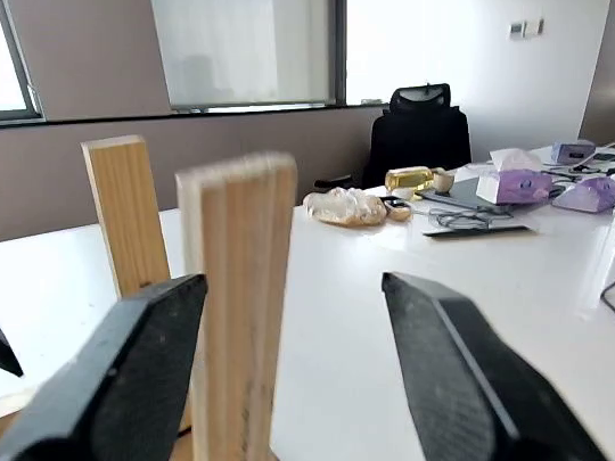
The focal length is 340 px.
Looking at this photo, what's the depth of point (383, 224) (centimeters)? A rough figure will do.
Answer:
I'd estimate 73 cm.
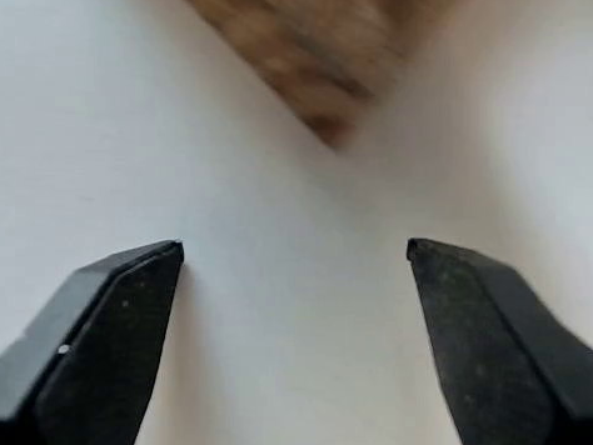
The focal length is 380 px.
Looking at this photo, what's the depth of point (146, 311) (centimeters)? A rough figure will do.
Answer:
I'd estimate 8 cm.
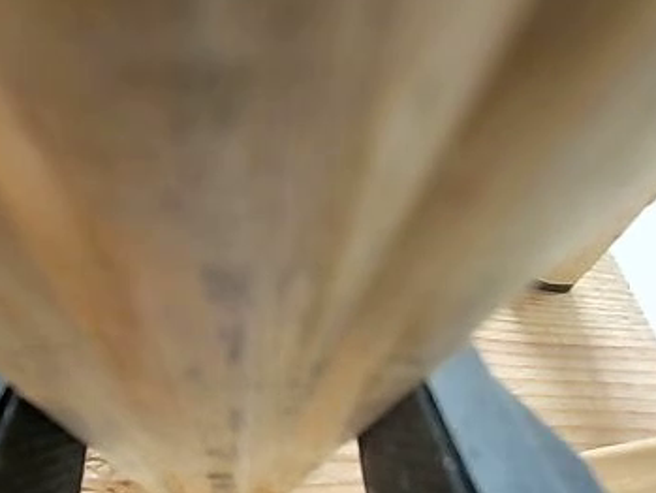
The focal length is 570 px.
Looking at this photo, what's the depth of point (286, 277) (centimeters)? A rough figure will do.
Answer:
I'd estimate 5 cm.
